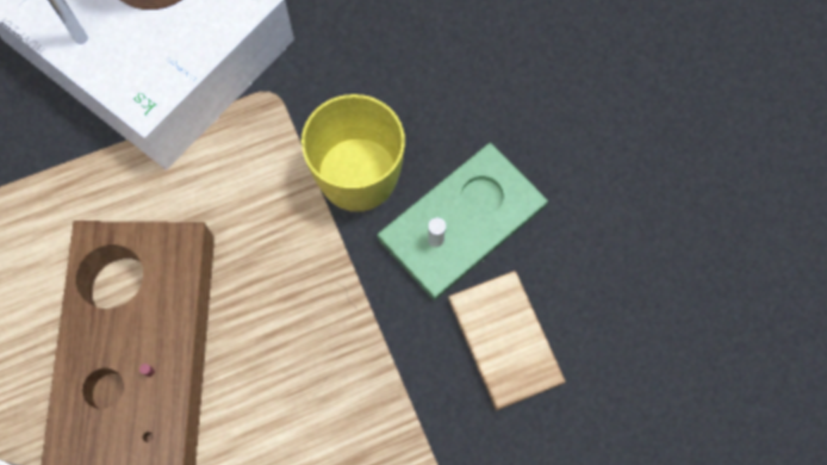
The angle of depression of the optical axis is 69 degrees.
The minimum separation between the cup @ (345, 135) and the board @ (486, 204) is 12 millimeters.
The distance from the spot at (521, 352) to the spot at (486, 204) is 81 millimeters.
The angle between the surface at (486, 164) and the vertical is 90 degrees.
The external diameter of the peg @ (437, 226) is 8 millimeters.
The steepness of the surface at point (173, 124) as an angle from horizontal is 90 degrees.
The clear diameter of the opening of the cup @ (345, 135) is 47 millimeters.
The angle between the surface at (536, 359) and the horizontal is 0 degrees.
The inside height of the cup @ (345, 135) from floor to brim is 37 millimeters.
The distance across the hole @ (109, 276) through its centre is 32 millimeters.
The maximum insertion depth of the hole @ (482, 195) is 5 millimeters.
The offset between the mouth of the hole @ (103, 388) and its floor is 13 millimeters.
